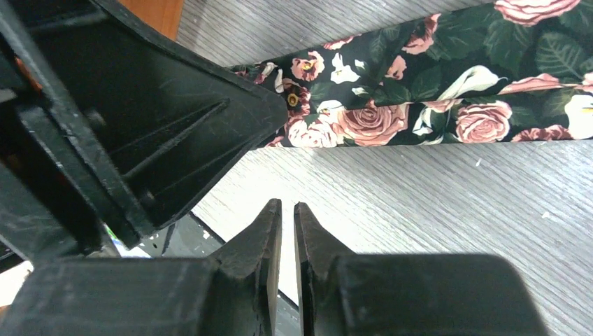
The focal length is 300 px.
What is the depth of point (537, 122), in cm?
11.2
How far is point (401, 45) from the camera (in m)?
0.120
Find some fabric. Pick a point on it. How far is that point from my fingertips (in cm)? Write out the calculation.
Where the fingertips would meet: at (286, 208), depth: about 14.9 cm
Fabric: at (472, 75), depth: about 11.2 cm
Forward = object depth - fingertip depth = 11.2 - 14.9 = -3.7 cm
Right of the fingertips: about 7.0 cm
Down from the fingertips: about -5.4 cm
Total distance = sqrt(forward^2 + right^2 + down^2) = sqrt((-3.7)^2 + 7.0^2 + (-5.4)^2) = 9.6 cm
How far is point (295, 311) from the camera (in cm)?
24.6
